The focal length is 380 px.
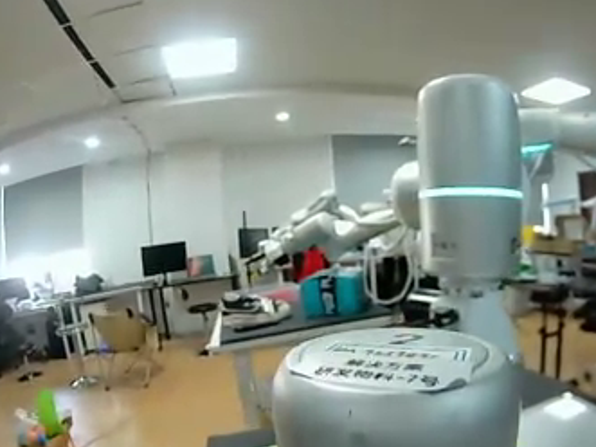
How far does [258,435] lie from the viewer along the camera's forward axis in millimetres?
587

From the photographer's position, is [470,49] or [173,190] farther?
[173,190]

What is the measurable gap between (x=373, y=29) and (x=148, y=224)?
11.768 feet

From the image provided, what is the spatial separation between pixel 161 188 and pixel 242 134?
4.136ft

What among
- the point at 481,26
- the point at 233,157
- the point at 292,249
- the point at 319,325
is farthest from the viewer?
the point at 233,157

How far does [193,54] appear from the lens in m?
2.798

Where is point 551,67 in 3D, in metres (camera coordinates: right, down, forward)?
(2.270, -1.663, 2.896)

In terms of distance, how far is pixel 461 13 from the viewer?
232.8 cm

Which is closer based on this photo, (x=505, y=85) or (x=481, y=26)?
(x=505, y=85)

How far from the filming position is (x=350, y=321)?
1.398 m

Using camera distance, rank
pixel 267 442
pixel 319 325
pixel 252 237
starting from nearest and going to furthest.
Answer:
pixel 267 442
pixel 319 325
pixel 252 237

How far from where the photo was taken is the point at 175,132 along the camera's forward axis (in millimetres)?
4466

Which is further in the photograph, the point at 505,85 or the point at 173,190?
the point at 173,190

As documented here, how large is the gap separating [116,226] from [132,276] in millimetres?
697

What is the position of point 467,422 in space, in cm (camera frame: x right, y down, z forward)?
(2.9, 3.5, 5.6)

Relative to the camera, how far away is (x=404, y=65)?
3358 mm

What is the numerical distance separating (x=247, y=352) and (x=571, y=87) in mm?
4049

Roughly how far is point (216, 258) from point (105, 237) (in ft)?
5.314

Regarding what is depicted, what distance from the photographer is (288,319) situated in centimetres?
153.9

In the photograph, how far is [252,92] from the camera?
372.4cm

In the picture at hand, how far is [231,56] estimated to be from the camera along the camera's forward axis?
2.945 m

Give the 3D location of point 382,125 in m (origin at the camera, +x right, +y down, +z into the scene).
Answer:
(1.049, -1.319, 4.869)

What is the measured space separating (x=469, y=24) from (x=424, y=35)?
0.382 m
